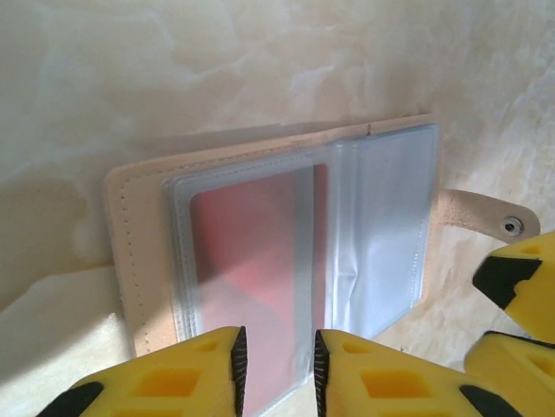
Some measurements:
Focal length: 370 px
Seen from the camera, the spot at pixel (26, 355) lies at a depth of 87 mm.
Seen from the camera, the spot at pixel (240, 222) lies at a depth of 115 mm.
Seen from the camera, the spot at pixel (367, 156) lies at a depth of 148 mm.
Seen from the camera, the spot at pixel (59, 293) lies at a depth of 88 mm.
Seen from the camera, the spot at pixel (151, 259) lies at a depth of 98 mm.
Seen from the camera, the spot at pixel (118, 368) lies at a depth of 68 mm.
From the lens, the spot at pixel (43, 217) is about 83 mm away.
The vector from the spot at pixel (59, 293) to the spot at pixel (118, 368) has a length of 32 mm.
